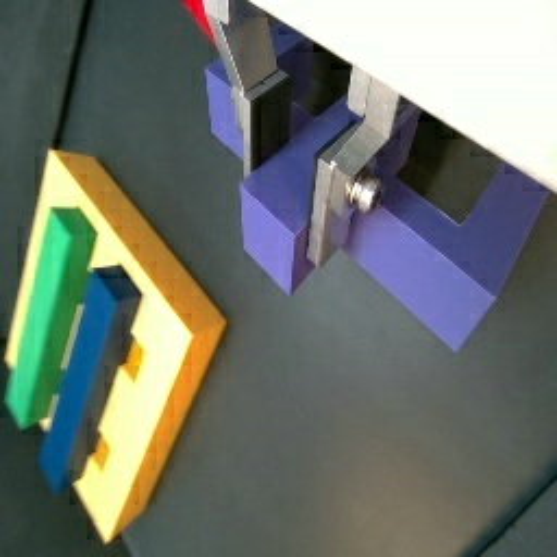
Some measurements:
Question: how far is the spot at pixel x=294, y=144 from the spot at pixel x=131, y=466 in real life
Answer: Around 12 in, point to point.

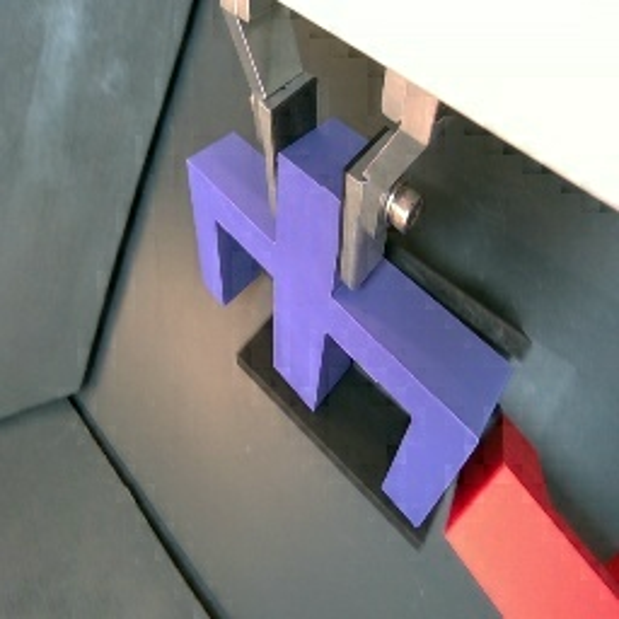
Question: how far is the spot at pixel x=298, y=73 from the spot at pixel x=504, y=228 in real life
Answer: Around 5 in, point to point.

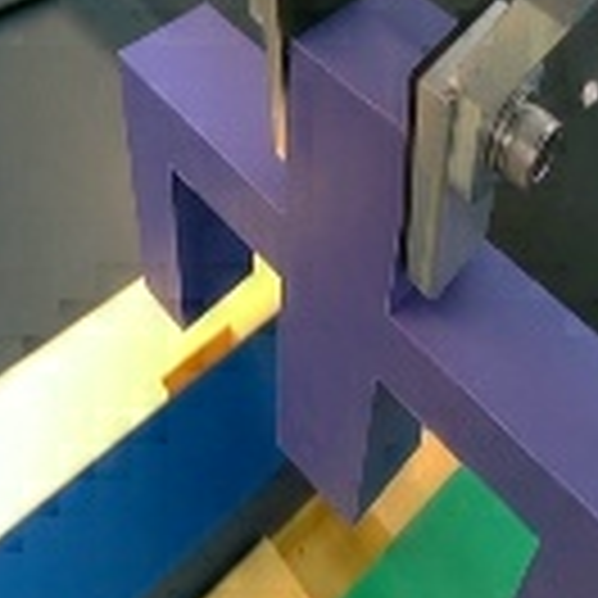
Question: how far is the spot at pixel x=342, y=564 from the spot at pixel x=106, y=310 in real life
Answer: Around 5 in, point to point.

